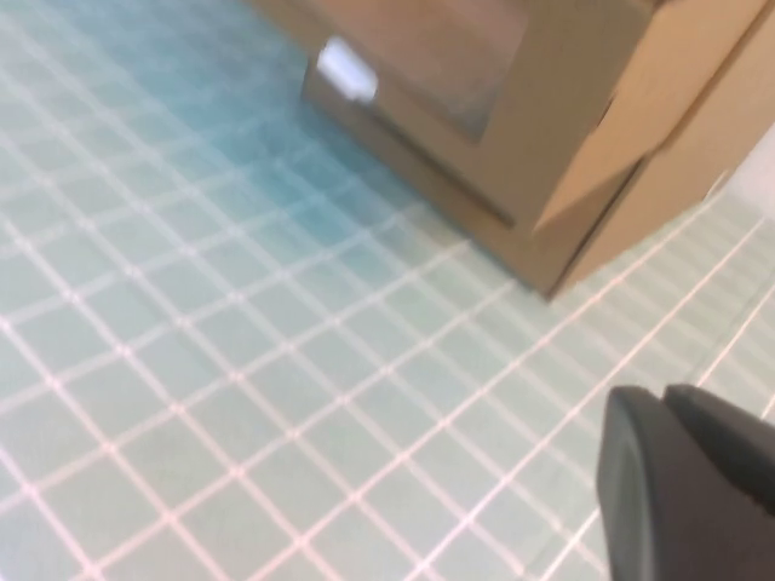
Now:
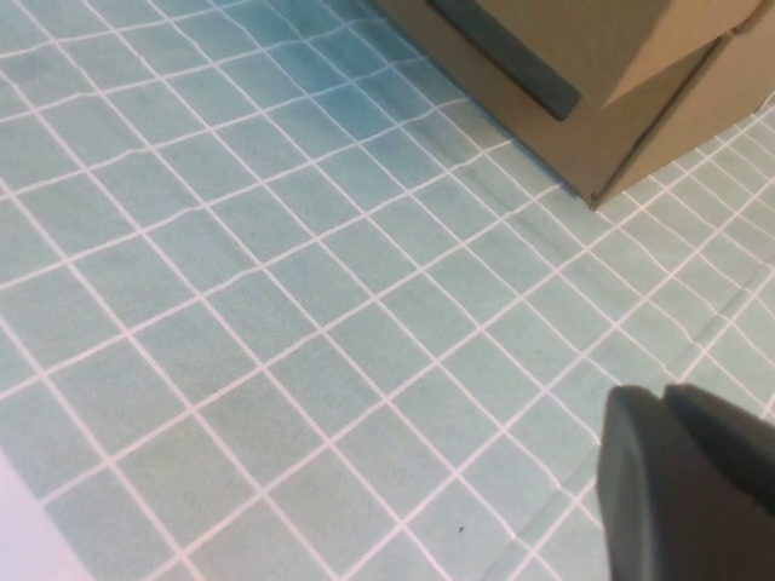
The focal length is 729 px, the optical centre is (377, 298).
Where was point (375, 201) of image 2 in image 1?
[343, 306]
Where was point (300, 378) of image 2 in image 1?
[273, 480]
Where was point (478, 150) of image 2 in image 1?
[439, 251]
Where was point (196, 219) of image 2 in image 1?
[174, 333]
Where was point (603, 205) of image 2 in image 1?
[558, 297]
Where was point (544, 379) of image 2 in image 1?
[506, 467]
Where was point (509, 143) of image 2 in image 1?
[466, 243]
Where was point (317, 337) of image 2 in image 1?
[290, 439]
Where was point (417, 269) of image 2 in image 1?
[383, 368]
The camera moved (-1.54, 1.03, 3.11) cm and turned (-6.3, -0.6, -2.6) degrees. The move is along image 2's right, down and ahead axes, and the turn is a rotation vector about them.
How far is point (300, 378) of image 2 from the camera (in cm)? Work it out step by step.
In image 1: (273, 480)
Lens distortion: small
Corrected for the turn = (273, 480) rotated by (6.3, 0.6, 2.6) degrees = (277, 392)
Shift in x = 277 - 300 = -23 px
Pixels from centre = 277 - 377 = -100 px
Depth = (focal length × move right - pixels from centre × move ahead) / shift = (729 × (-1.54) - (-100) × 3.11) / (-23) = (-1122.66 - (-311)) / (-23) = -811.66 / (-23) = 35.3 cm
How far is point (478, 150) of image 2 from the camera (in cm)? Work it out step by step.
In image 1: (439, 251)
Lens distortion: small
Corrected for the turn = (439, 251) rotated by (6.3, 0.6, 2.6) degrees = (451, 173)
Shift in x = 451 - 478 = -27 px
Pixels from centre = 451 - 377 = 74 px
Depth = (focal length × move right - pixels from centre × move ahead) / shift = (729 × (-1.54) - 74 × 3.11) / (-27) = (-1122.66 - 230.14) / (-27) = -1352.8 / (-27) = 50.1 cm
